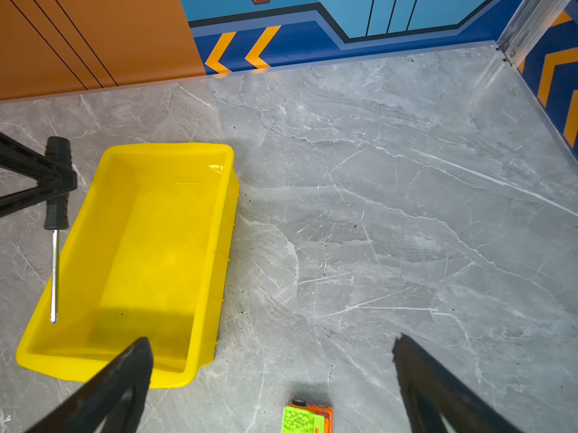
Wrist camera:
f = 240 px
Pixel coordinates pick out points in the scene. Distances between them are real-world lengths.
The segment joining point (x=440, y=153) and point (x=216, y=221) has a length of 330 mm.
The segment joining point (x=97, y=292) and point (x=294, y=103) has a length of 396 mm.
The segment joining point (x=520, y=216) and point (x=202, y=309) has a length of 392 mm.
The camera is separated from point (x=202, y=309) by 226 mm.
